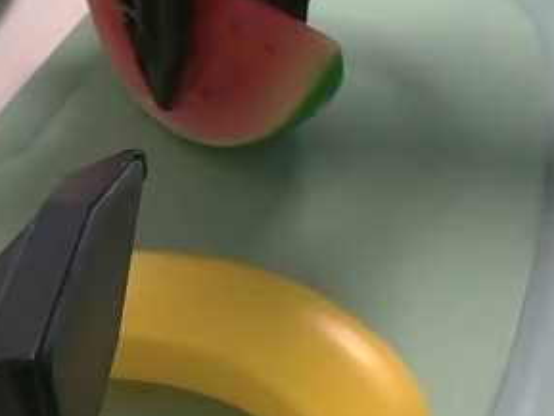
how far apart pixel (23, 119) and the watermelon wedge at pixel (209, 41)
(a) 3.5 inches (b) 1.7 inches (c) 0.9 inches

(a)

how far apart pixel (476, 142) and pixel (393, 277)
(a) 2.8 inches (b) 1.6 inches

(a)

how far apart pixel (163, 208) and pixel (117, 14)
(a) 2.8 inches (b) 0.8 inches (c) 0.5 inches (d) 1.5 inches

(a)

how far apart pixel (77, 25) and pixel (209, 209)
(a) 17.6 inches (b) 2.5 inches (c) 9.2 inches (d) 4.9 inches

(d)

